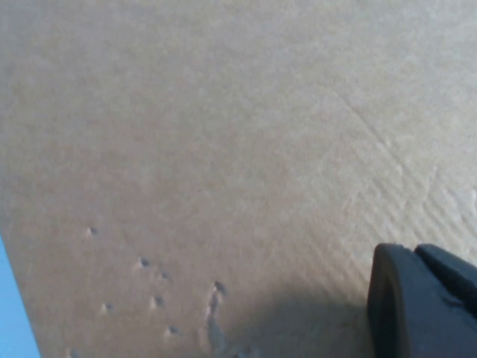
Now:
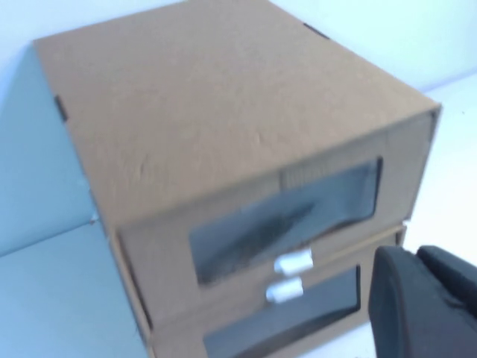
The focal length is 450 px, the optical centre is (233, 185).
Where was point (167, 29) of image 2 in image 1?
out of view
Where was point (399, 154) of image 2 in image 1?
out of view
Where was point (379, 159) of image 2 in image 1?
out of view
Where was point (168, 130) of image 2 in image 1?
[243, 188]
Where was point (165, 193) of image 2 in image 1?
out of view
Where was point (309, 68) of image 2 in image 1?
out of view
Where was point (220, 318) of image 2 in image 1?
out of view
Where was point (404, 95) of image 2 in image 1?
out of view
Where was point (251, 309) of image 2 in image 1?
out of view
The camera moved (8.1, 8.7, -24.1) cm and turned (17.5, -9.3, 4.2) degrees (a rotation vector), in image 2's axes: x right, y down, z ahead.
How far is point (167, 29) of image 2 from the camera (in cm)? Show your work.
Same point in image 1: out of view, so can't triangulate
Depth ≈ 52.5 cm
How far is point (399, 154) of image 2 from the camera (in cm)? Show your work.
Same point in image 1: out of view, so can't triangulate
Depth ≈ 37.6 cm
